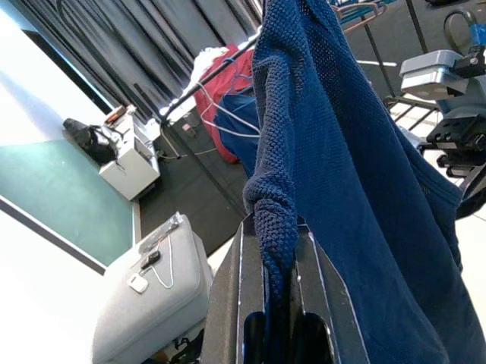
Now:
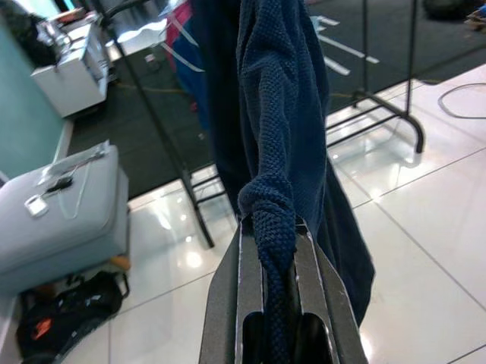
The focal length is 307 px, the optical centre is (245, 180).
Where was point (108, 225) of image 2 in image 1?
[201, 285]
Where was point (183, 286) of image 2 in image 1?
hidden
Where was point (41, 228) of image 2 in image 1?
[147, 301]
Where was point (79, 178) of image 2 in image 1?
[165, 250]
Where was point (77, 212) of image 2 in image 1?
[172, 280]
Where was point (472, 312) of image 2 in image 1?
out of view
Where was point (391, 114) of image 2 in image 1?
[427, 110]
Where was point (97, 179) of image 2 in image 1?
[180, 247]
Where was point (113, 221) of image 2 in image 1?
[203, 281]
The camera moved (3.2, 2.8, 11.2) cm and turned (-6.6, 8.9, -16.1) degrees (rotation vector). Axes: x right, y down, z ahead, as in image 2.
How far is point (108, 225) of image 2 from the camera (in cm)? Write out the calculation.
Match in image 1: (201, 285)
Lens distortion: small
Corrected for the turn = (201, 285) rotated by (6.6, -8.9, 16.1) degrees = (130, 228)
Disparity in x = 130 − 108 = 22 px
Pixels from centre = 130 − 245 = -115 px
Depth = (focal length × move right − pixels from centre × move ahead) ÷ disparity = (307 × 3.2 − (-115) × 11.2) ÷ 22 = (982.4 − (-1288)) ÷ 22 = 2270.4 ÷ 22 = 103.2 cm
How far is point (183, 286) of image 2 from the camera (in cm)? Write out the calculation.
Match in image 1: hidden, so can't triangulate
Depth by eye ≈ 111.9 cm
